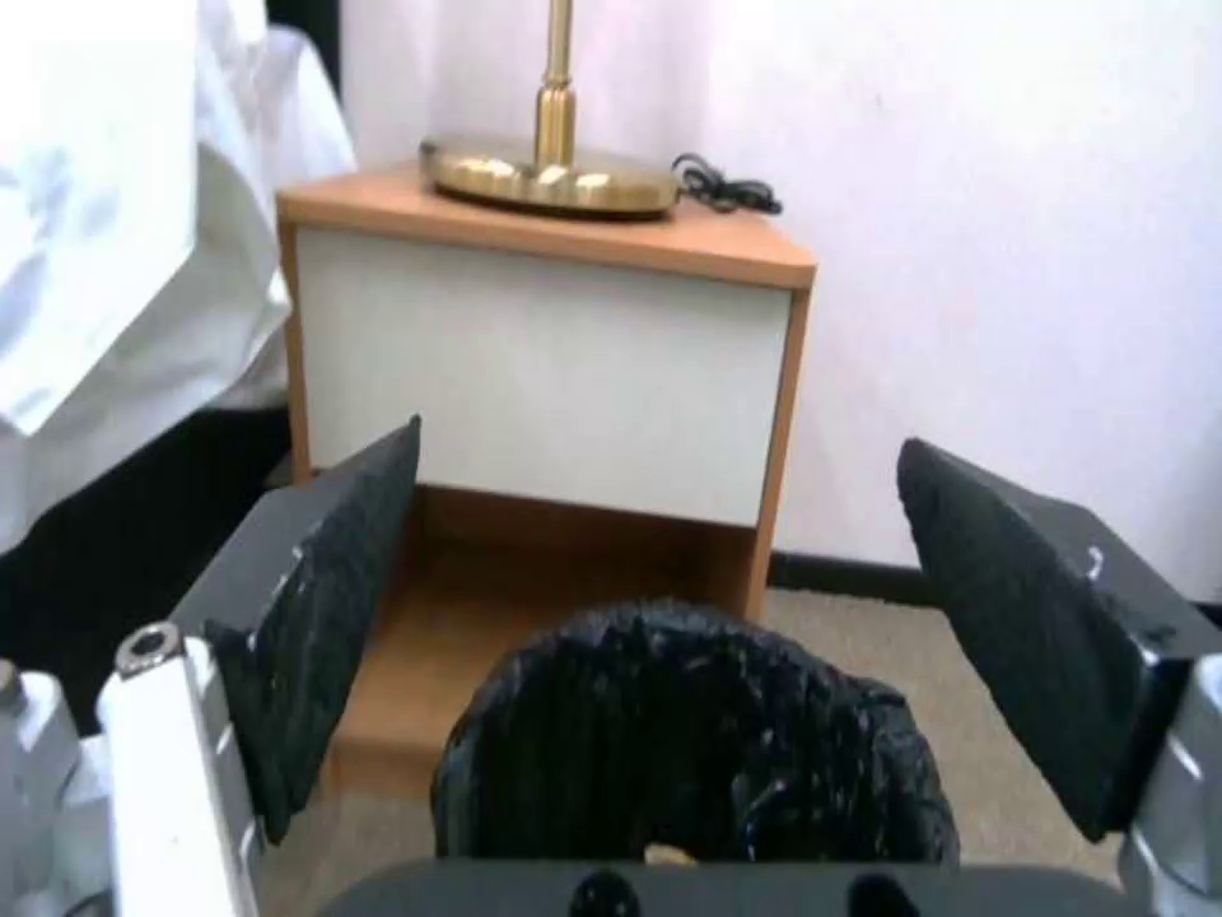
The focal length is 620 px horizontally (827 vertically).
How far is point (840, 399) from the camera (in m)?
0.87
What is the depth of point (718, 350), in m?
0.45
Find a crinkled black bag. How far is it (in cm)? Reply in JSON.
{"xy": [672, 724], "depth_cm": 41.3}
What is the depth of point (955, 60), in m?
0.75
